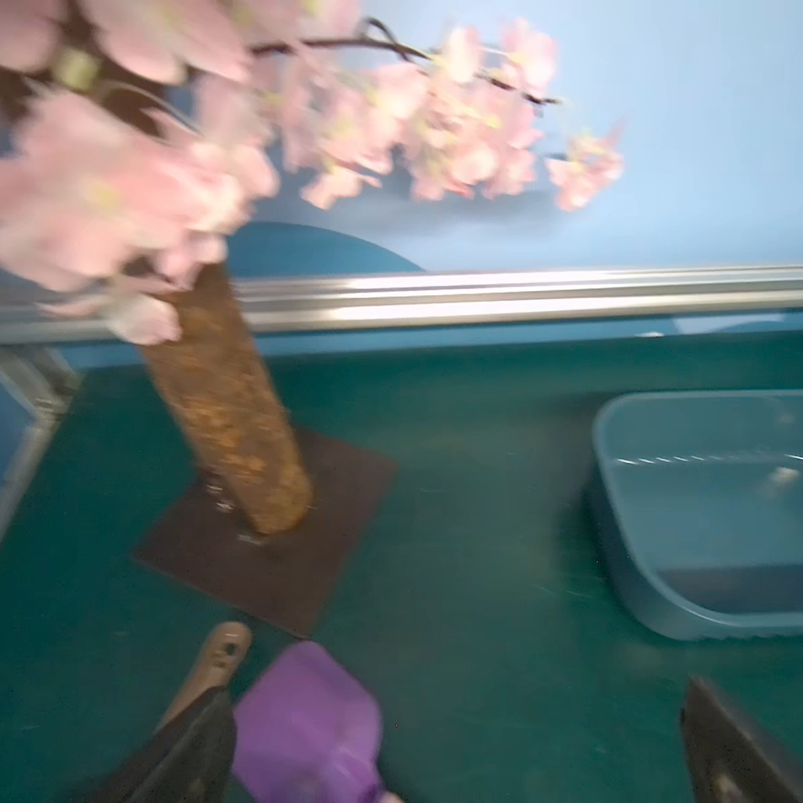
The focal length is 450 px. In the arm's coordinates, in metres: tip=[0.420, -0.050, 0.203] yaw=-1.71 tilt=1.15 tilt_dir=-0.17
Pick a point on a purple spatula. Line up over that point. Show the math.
Purple spatula: at (309, 721)
Going straight down, the gripper lands at: (428, 766)
Offset right in the picture ≈ -0.064 m
Offset up in the picture ≈ 0.017 m
Picture right, in the arm's axes = (cos(yaw), sin(yaw)) = (cos(-1.71), sin(-1.71)) = (-0.139, -0.990)
Picture up, in the arm's axes = (-sin(yaw), cos(yaw)) = (0.990, -0.139)
Move = offset right * picture right + offset up * picture up = -0.064 * (-0.139, -0.990) + 0.017 * (0.990, -0.139) = (0.026, 0.061) m
New position = tip + move = (0.420, -0.050) + (0.026, 0.061) = (0.446, 0.011) m
Distance to move = sqrt(0.026^2 + 0.061^2) = 0.066 m
Lined up to begin with (within 0.02 m)? 0.066 >= 0.02, so no
